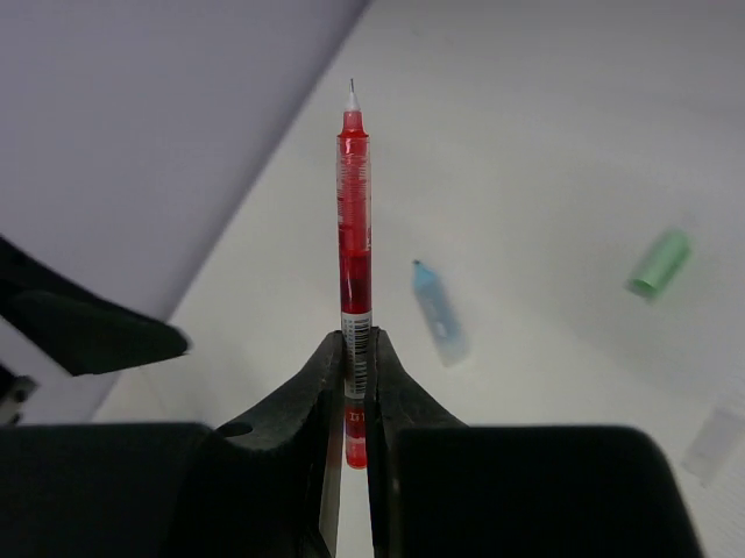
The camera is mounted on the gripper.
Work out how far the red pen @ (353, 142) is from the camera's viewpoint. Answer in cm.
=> 12.0 cm
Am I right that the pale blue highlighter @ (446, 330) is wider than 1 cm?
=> yes
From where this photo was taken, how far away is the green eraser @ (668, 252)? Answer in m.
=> 0.290 m
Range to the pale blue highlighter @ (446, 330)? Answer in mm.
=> 371 mm
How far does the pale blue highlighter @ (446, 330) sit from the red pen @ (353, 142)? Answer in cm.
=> 26.9 cm
